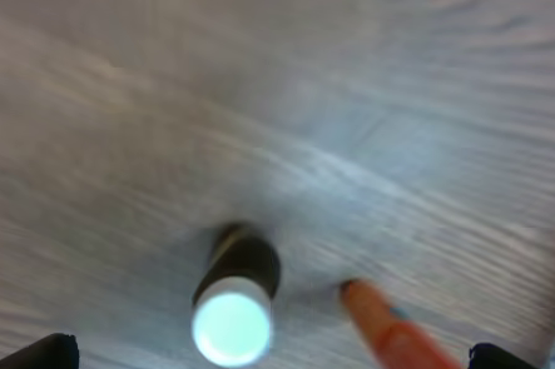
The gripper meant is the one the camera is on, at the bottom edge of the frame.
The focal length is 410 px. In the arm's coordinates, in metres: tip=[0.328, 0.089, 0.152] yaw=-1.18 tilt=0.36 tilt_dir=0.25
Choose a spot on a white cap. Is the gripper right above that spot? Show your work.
White cap: pixel (232, 320)
Going straight down, the gripper lands at: (260, 291)
Gap right in the image ≈ -0.010 m
Gap up in the image ≈ -0.010 m
Image right, in the arm's axes = (cos(yaw), sin(yaw)) = (cos(-1.18), sin(-1.18)) = (0.381, -0.925)
Image up, in the arm's axes = (-sin(yaw), cos(yaw)) = (0.925, 0.381)
Move = gap right × image right + gap up × image up = -0.010 × (0.381, -0.925) + (-0.010) × (0.925, 0.381) = (-0.013, 0.005) m
Target = tip + move = (0.328, 0.089) + (-0.013, 0.005) = (0.315, 0.094) m
Length of the move = √((-0.013)² + 0.005²) = 0.014 m
Lined up (within 0.02 m)? 0.014 < 0.02, so yes
